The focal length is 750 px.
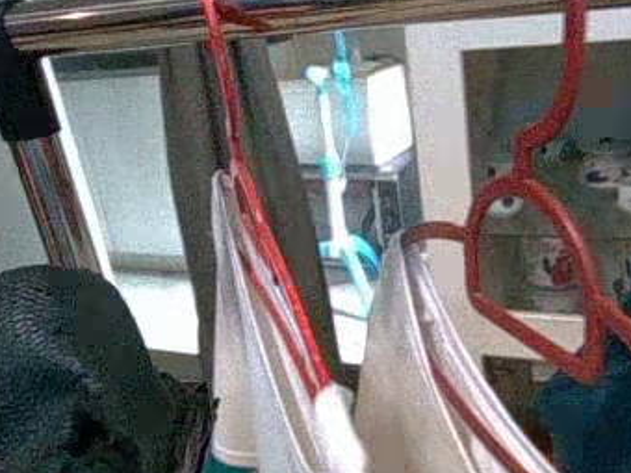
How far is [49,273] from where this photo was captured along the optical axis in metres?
0.100

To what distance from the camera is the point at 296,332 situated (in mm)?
317

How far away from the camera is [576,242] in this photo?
0.794 feet

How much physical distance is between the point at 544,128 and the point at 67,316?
189 millimetres

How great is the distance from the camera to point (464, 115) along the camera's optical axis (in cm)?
85.7

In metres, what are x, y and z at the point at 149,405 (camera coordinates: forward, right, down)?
(0.086, -0.018, 0.019)

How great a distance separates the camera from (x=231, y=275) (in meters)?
0.376

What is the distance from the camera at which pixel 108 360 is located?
0.090 m

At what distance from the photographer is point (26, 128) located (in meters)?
0.376

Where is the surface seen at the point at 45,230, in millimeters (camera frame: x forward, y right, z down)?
(390, -131, -2)

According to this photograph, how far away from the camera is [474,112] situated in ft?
2.841

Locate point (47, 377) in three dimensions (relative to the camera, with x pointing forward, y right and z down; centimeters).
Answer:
(8.4, -2.9, 1.5)

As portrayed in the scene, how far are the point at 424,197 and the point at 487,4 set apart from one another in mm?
662

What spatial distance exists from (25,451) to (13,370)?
15mm

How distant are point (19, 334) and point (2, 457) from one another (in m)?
0.016

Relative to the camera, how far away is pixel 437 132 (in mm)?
874

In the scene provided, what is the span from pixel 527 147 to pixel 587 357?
2.92 inches
